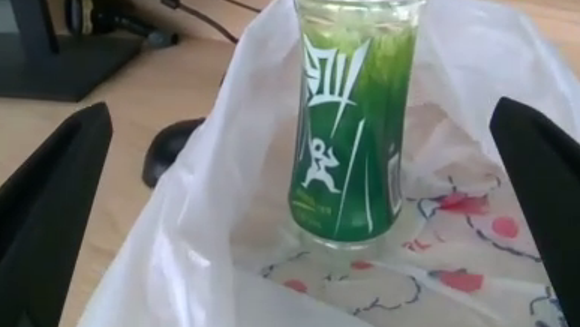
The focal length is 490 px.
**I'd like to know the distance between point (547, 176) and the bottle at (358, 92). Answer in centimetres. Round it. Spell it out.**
Fifteen centimetres

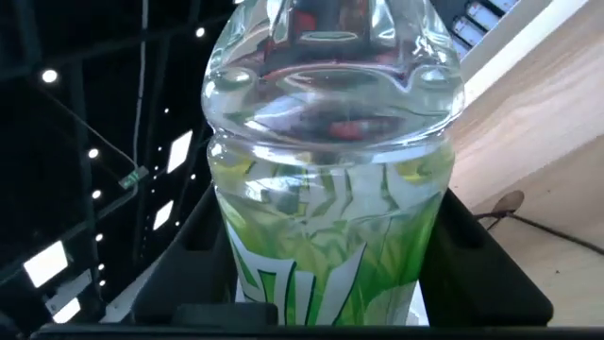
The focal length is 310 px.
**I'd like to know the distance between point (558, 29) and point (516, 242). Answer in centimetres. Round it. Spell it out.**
Twenty-five centimetres

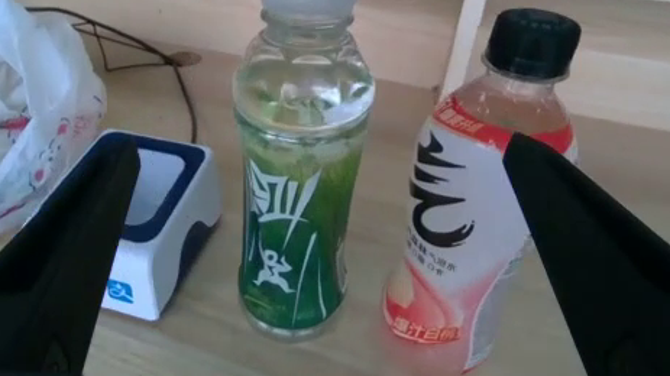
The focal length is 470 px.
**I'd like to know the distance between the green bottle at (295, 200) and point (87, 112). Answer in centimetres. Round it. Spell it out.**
Thirty-one centimetres

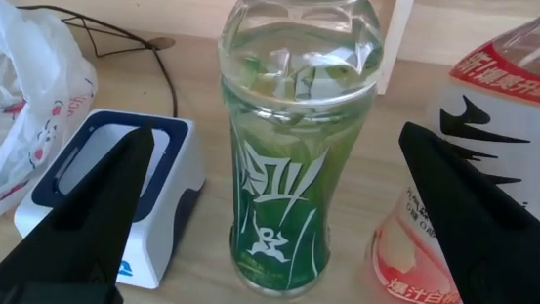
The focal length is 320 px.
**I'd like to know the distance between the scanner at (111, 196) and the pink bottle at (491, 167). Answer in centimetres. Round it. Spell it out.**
Twelve centimetres

